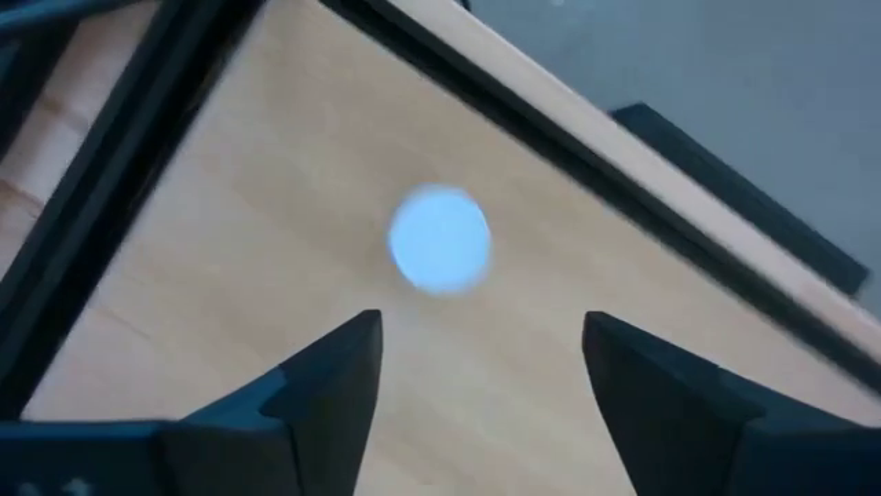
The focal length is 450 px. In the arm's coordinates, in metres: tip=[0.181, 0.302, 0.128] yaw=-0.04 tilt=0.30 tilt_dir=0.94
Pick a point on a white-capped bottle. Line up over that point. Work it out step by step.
White-capped bottle: at (439, 240)
Where the gripper would land: (438, 279)
Offset right in the picture ~ -0.010 m
Offset up in the picture ~ 0.022 m
Picture right, in the arm's axes = (cos(yaw), sin(yaw)) = (cos(-0.04), sin(-0.04)) = (0.999, -0.040)
Picture up, in the arm's axes = (-sin(yaw), cos(yaw)) = (0.040, 0.999)
Move = offset right * picture right + offset up * picture up = -0.010 * (0.999, -0.040) + 0.022 * (0.040, 0.999) = (-0.009, 0.022) m
Target = tip + move = (0.181, 0.302) + (-0.009, 0.022) = (0.172, 0.324) m
Length of the move = sqrt((-0.009)**2 + 0.022**2) = 0.024 m
Lined up already (within 0.02 m)? 0.024 >= 0.02, so no
